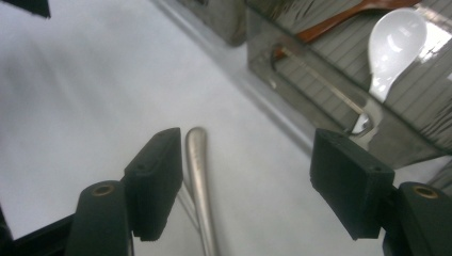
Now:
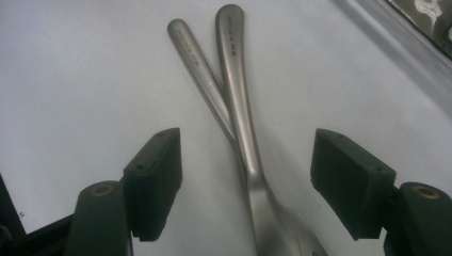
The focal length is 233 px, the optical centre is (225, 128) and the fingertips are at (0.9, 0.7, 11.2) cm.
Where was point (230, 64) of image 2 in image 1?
[197, 174]
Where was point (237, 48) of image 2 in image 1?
[200, 163]
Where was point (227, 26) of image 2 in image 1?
[193, 146]
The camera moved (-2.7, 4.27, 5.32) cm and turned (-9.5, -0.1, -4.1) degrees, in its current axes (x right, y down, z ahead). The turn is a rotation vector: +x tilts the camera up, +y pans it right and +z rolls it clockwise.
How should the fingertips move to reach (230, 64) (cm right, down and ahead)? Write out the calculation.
In image 1: (197, 174)
Lens distortion: small
With the camera's turn undone = (197, 174) rotated by (9.5, 0.1, 4.1) degrees = (196, 133)
Disparity in y = 133 - 64 = 69 px
Pixels from centre = 133 - 128 = 5 px
Depth = (focal length * move down - pixels from centre * move ahead) / disparity = (233 * 4.27 - 5 * 5.32) / 69 = (994.91 - 26.6) / 69 = 968.31 / 69 = 14.0 cm
Right of the camera = (x - centre x) * depth / focal length = (230 - 225) * 14.0 / 233 = 0.3 cm
Down from the camera = (y - centre y) * depth / focal length = (64 - 128) * 14.0 / 233 = -3.8 cm
From the fingertips = (right, down, depth) - fingertips = (0.3, -3.8, 14.0) - (0.9, 0.7, 11.2) = (-0.6, -4.5, 2.8) cm
Would the fingertips close on that exact spot? no
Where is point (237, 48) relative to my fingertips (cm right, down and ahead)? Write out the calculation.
In image 1: (200, 163)
Lens distortion: small
With the camera's turn undone = (200, 163) rotated by (9.5, 0.1, 4.1) degrees = (200, 122)
Disparity in y = 122 - 48 = 74 px
Pixels from centre = 122 - 128 = -6 px
Depth = (focal length * move down - pixels from centre * move ahead) / disparity = (233 * 4.27 - (-6) * 5.32) / 74 = (994.91 - (-31.92)) / 74 = 1026.83 / 74 = 13.9 cm
Right of the camera = (x - centre x) * depth / focal length = (237 - 225) * 13.9 / 233 = 0.7 cm
Down from the camera = (y - centre y) * depth / focal length = (48 - 128) * 13.9 / 233 = -4.8 cm
From the fingertips = (right, down, depth) - fingertips = (0.7, -4.8, 13.9) - (0.9, 0.7, 11.2) = (-0.2, -5.5, 2.7) cm
Would the fingertips close on that exact spot? no
